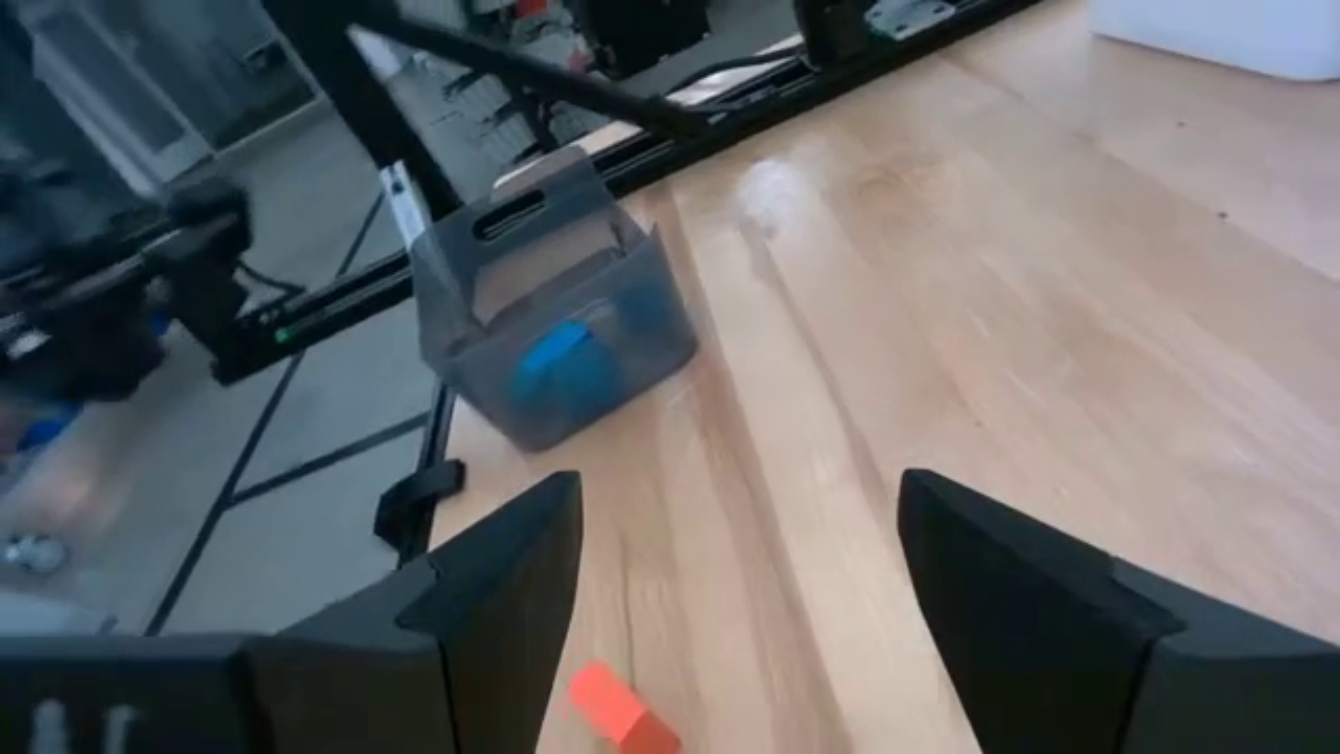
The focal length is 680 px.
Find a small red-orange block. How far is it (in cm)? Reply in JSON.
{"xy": [608, 700], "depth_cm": 23.4}
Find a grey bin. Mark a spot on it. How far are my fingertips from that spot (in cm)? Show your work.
Where the fingertips would meet: at (739, 495), depth: about 10.9 cm
Grey bin: at (555, 331), depth: about 33.9 cm
Forward = object depth - fingertip depth = 33.9 - 10.9 = 23.0 cm
Right of the fingertips: about -6.9 cm
Down from the fingertips: about -4.2 cm
Distance = sqrt(forward^2 + right^2 + down^2) = sqrt(23.0^2 + (-6.9)^2 + (-4.2)^2) = 24.4 cm
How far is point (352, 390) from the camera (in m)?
2.42
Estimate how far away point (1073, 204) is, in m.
0.35
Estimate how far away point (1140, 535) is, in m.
0.22
